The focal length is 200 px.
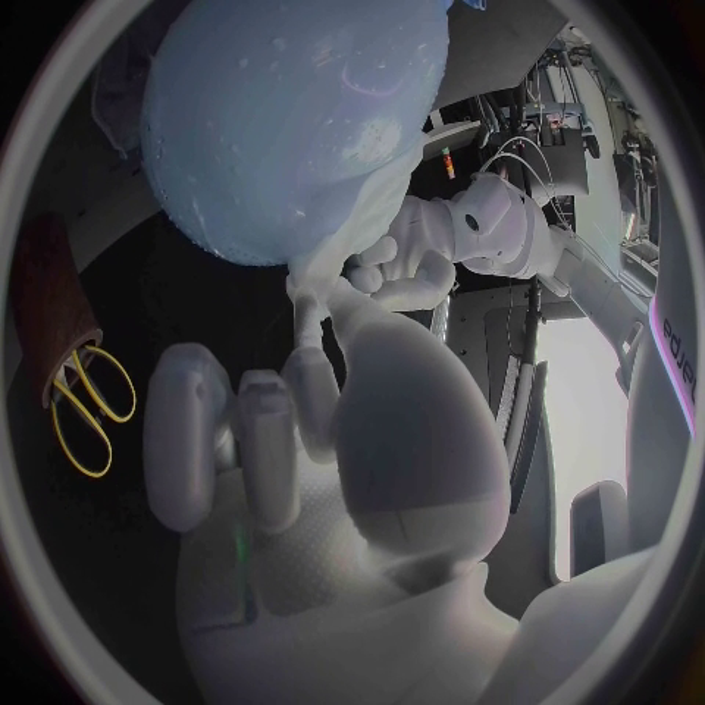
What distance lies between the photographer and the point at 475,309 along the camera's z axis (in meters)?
2.27

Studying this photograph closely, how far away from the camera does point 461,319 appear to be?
2.27 metres

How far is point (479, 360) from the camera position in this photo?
1800mm

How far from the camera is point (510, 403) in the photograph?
0.47 metres

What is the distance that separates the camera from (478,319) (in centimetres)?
214.9

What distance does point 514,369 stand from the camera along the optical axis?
1.603 feet

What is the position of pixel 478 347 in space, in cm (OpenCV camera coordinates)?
(145.2, -4.3, 190.9)

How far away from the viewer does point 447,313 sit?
2438mm

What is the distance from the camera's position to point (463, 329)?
2156mm

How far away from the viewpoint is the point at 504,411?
465 mm

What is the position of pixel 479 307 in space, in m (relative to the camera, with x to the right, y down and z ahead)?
(1.755, -0.472, 2.249)

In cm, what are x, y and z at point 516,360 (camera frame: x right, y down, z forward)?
(54.1, 2.2, 49.4)
